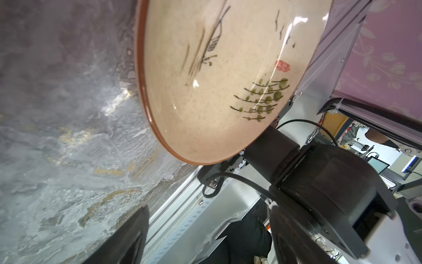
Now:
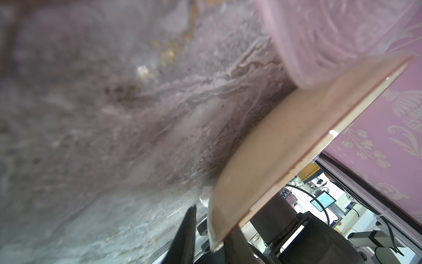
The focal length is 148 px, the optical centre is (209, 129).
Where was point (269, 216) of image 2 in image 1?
[267, 153]
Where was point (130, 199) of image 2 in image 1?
[57, 87]
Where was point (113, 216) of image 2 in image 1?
[48, 106]
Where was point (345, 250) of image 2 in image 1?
[351, 163]
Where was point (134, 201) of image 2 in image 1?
[64, 91]
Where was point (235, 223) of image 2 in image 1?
moved
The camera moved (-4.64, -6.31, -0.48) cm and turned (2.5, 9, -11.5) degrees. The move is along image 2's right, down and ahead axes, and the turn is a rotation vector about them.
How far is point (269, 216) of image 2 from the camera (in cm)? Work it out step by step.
Match in image 1: (267, 153)
Lens distortion: small, but non-square pixels can throw off triangulation
Estimated depth ≈ 20.4 cm
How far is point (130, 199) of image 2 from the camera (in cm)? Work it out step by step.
Match in image 1: (57, 87)
Lens distortion: small, but non-square pixels can throw off triangulation
Estimated depth ≈ 6.8 cm
